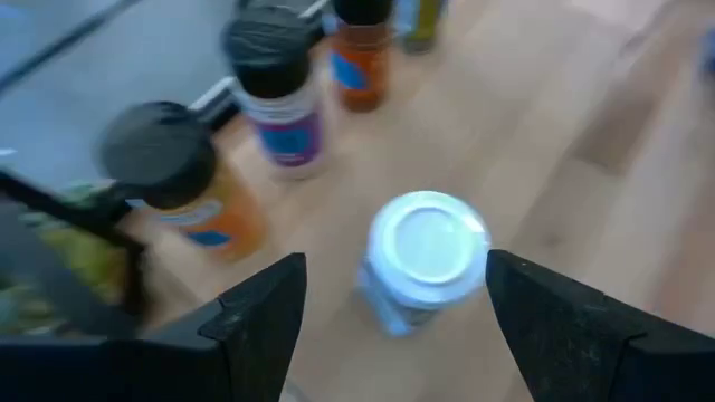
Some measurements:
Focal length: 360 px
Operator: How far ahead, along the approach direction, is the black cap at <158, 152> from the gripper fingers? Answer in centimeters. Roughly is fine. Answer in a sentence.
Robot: For the fingertips to be even with the black cap at <158, 152>, the arm must advance 5 centimeters.
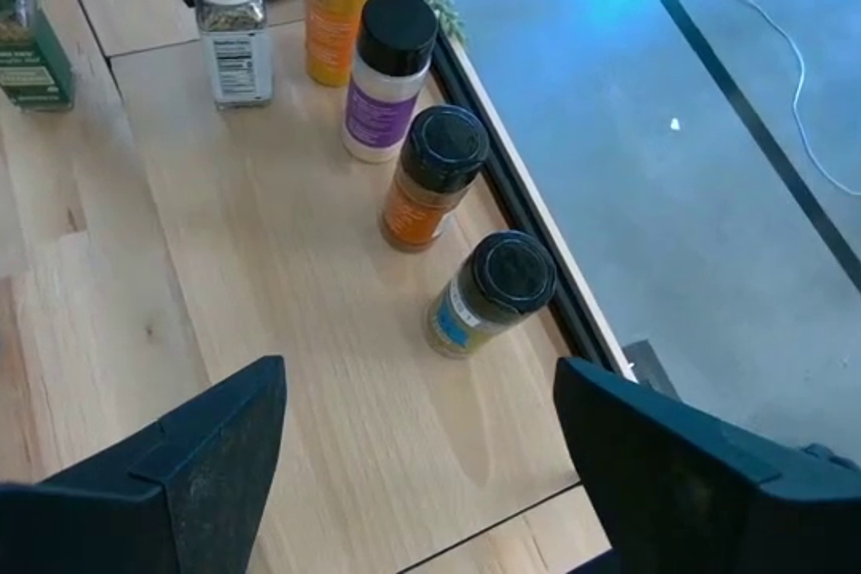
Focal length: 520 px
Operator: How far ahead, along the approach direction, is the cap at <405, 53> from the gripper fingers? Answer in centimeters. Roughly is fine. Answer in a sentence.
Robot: For the fingertips to be even with the cap at <405, 53>, the arm must advance 22 centimeters.
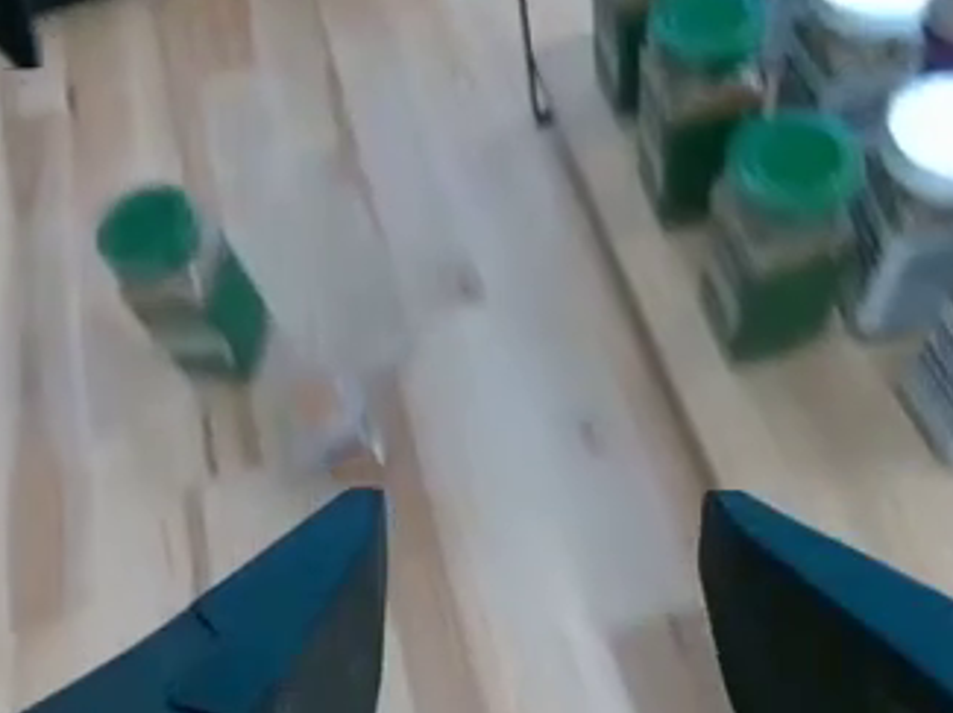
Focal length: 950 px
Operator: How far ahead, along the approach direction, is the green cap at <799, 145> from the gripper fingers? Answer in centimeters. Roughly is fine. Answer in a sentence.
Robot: For the fingertips to be even with the green cap at <799, 145>, the arm must advance 23 centimeters.
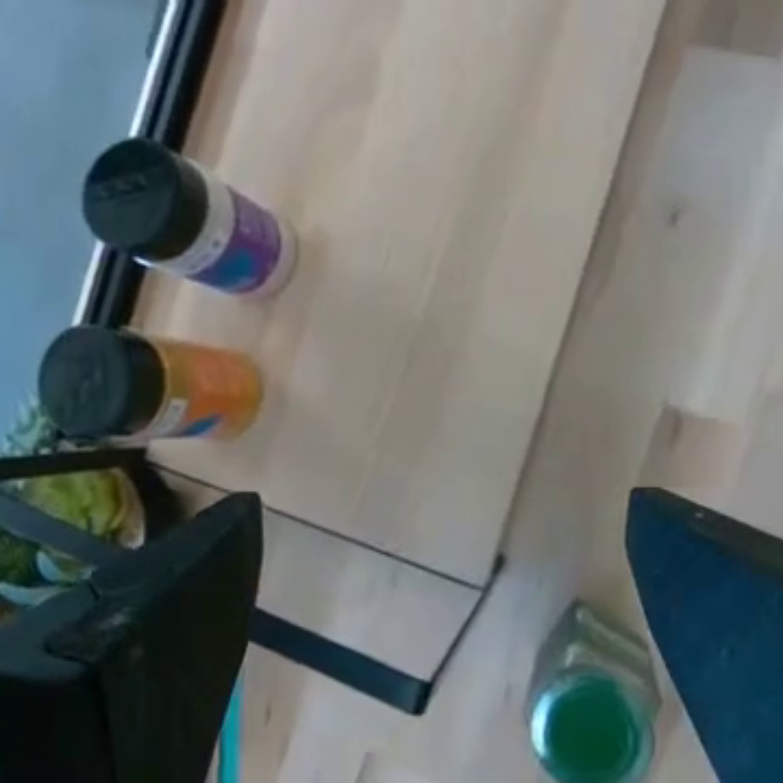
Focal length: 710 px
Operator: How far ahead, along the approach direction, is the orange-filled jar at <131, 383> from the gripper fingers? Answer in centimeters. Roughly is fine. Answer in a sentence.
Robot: For the fingertips to be even with the orange-filled jar at <131, 383>, the arm must advance 16 centimeters.
